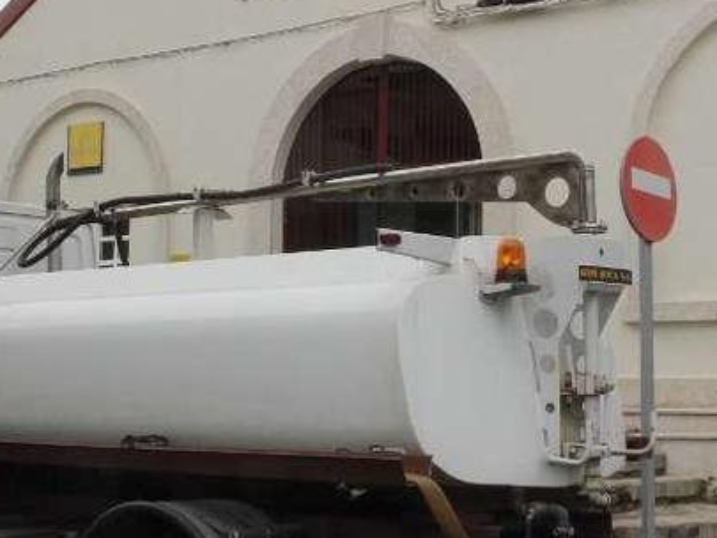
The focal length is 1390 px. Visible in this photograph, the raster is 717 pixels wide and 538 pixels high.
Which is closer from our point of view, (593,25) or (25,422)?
(25,422)

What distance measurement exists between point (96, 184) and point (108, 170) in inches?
10.4

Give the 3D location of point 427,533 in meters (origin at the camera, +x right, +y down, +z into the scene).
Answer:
(0.28, 1.06, 5.59)

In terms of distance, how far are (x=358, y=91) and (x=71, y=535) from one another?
24.6 ft

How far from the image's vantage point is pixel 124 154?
586 inches

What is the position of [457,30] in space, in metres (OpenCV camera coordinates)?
(0.88, -2.11, 12.31)

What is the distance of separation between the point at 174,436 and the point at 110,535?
501 millimetres

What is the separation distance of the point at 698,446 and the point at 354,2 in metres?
5.26

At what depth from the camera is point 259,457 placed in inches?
223

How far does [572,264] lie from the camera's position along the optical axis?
5.92 m

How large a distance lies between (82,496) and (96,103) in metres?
8.94

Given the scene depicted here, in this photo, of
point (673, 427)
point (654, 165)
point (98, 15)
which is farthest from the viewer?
point (98, 15)

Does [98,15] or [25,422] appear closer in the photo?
[25,422]

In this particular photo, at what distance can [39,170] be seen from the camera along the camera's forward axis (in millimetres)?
15833

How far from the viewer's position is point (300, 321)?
5.61 m

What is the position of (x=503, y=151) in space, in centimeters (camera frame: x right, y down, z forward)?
(124, -100, 1185)

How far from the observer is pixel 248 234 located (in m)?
13.6

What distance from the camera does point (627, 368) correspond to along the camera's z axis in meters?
10.9

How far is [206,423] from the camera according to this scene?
5.90m

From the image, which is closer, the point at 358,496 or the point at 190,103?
the point at 358,496

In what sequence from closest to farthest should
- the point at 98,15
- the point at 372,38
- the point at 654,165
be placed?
the point at 654,165 < the point at 372,38 < the point at 98,15

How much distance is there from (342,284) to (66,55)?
10.6 m

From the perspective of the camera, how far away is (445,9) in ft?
40.6
